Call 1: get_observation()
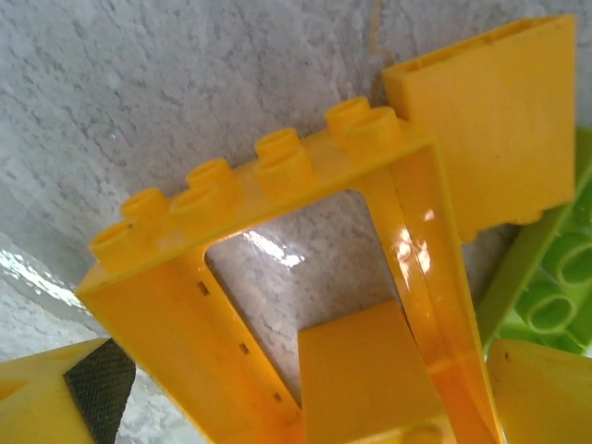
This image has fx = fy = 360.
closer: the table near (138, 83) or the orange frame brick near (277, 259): the table
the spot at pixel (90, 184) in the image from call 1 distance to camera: 9 cm
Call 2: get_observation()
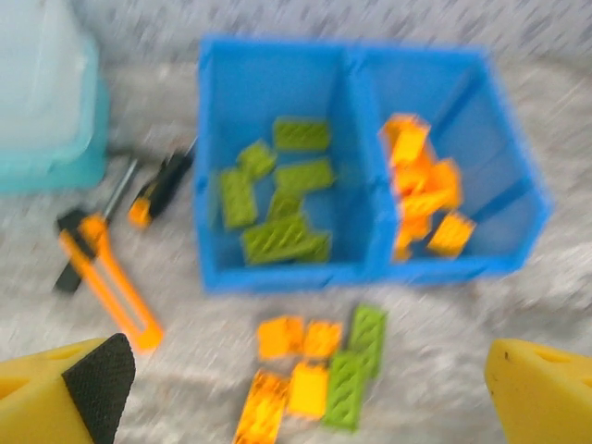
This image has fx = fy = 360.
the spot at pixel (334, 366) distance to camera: 33 cm
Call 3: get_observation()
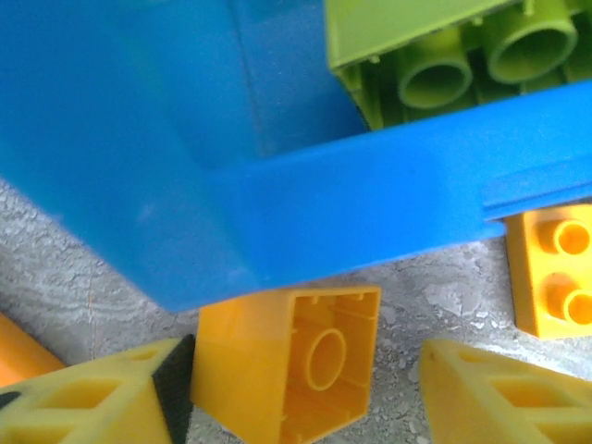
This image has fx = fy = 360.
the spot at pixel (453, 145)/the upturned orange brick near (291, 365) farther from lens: the upturned orange brick near (291, 365)
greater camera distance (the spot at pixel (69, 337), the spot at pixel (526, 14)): the spot at pixel (69, 337)
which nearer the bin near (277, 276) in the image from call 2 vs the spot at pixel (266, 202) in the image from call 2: the bin near (277, 276) in the image from call 2
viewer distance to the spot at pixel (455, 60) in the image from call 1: 7 cm
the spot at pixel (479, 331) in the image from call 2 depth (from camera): 38 cm
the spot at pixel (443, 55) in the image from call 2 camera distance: 39 cm
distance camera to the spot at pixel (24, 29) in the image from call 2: 31 cm
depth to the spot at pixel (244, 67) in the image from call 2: 38 cm
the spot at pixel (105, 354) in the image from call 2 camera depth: 8 cm
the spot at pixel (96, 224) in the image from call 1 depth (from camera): 9 cm
